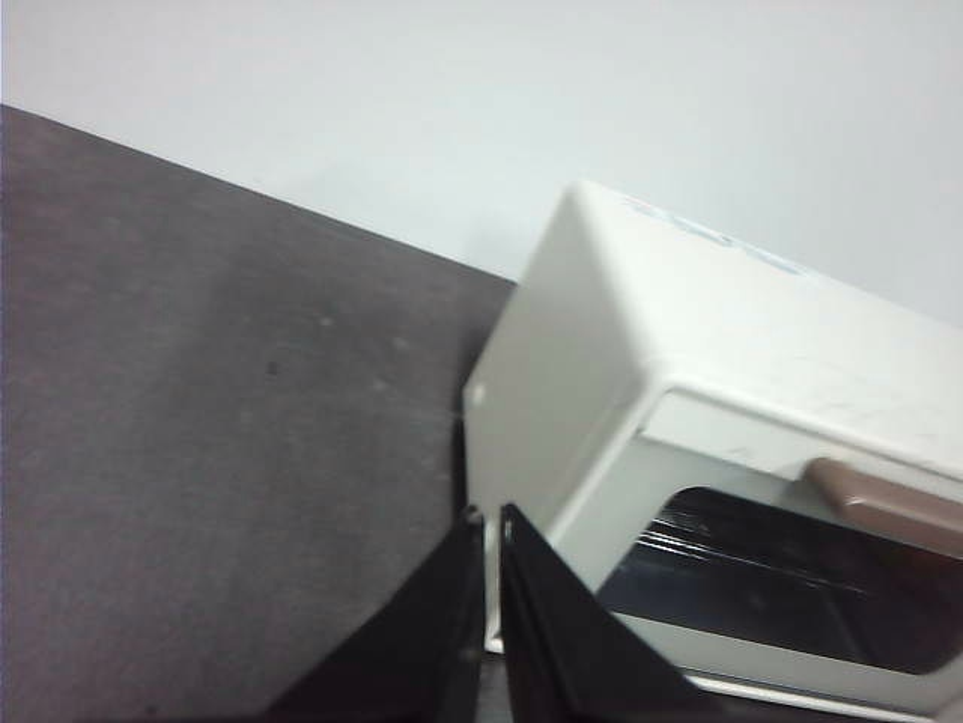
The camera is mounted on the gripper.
Question: How far in front of the tool tip does the beige-brown handle sit along the gripper's axis, ignoring sideways offset? Spell it out.
Answer: Twelve centimetres

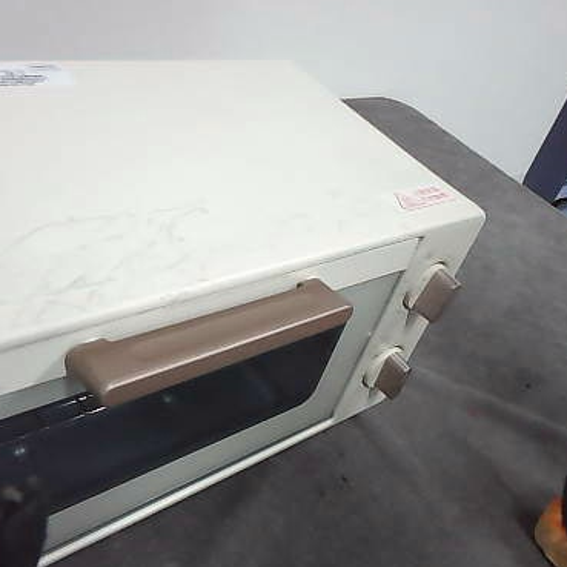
Question: How far in front of the tool tip does the beige-brown handle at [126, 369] sit along the gripper's axis, ignoring sideways offset? Spell it out.
Answer: Fourteen centimetres

